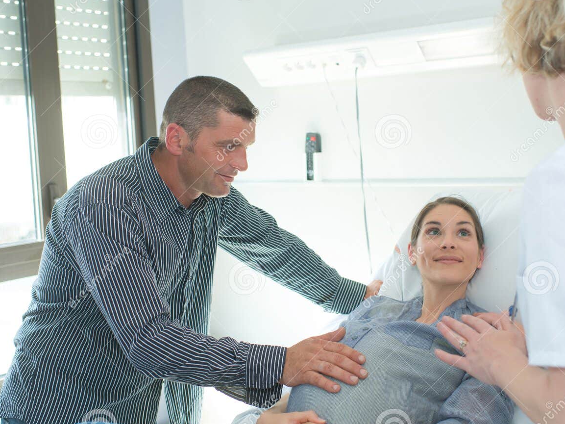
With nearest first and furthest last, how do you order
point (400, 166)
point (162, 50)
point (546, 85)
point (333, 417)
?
point (546, 85), point (333, 417), point (400, 166), point (162, 50)

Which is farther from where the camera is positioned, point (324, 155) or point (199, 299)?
point (324, 155)

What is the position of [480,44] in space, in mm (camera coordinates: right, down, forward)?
(735, -621, 2262)

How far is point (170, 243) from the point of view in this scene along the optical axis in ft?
5.71

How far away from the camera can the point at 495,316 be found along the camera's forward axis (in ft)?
4.00

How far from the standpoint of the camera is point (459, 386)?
153 centimetres

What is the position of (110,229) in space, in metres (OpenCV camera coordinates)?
(-0.42, 0.04, 1.56)

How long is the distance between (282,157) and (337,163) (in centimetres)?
34

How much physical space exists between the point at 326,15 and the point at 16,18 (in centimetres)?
143

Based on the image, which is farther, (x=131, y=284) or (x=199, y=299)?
(x=199, y=299)

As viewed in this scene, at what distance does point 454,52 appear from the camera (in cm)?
235

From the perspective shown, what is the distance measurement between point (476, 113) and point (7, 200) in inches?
84.8

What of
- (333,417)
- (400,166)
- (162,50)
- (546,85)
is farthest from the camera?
(162,50)

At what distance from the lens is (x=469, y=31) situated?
2.21 metres

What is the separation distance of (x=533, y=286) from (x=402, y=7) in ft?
6.47

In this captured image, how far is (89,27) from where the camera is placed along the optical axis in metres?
3.22

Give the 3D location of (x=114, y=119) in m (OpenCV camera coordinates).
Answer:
(-0.90, -0.49, 3.37)

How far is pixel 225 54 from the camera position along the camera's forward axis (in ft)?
10.6

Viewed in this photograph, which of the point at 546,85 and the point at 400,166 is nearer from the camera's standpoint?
the point at 546,85

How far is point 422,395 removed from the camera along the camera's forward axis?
151cm

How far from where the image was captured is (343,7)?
273 centimetres

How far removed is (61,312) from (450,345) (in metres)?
1.04

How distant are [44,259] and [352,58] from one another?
1489mm
